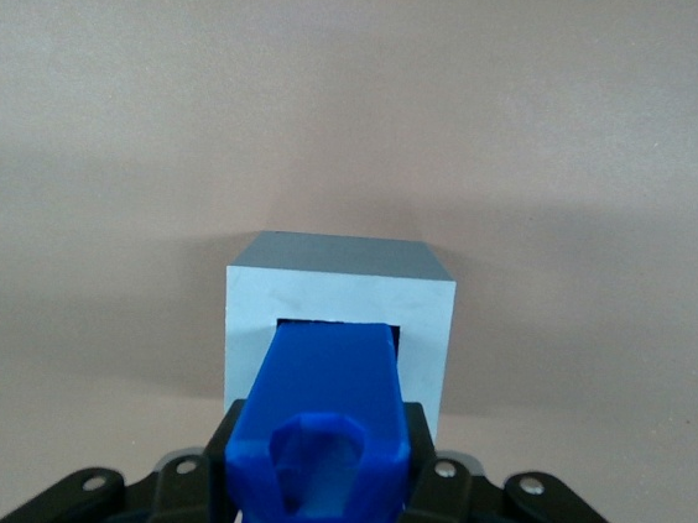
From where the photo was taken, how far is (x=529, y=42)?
240 millimetres

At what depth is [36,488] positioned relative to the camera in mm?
298

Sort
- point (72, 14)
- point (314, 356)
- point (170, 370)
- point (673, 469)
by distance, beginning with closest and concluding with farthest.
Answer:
point (314, 356) < point (72, 14) < point (170, 370) < point (673, 469)

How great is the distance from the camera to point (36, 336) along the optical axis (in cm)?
27.4

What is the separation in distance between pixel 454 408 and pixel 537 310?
3.04 inches

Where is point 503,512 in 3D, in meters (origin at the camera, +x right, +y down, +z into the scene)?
(0.032, 0.053, 0.099)

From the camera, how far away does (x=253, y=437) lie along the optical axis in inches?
4.75

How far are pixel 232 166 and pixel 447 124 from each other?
0.116 meters

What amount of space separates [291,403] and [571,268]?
199 mm

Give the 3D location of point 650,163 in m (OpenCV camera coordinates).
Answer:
(0.167, -0.054, 0.255)

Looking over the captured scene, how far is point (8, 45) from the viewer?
0.779 feet

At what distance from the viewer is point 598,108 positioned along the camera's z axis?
0.248m

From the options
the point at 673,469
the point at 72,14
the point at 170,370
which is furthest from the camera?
the point at 673,469

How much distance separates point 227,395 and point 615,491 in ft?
0.873

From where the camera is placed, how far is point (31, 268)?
265 mm

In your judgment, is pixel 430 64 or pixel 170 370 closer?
pixel 430 64

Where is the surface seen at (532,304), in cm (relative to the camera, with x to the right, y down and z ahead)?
(10.7, 2.5, 27.4)

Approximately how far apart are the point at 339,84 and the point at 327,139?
0.093ft

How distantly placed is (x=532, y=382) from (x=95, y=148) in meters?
0.279

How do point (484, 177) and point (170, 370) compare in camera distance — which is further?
point (170, 370)

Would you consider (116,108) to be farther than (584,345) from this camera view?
No

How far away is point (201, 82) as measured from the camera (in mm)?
243

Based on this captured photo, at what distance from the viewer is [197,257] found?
265 millimetres
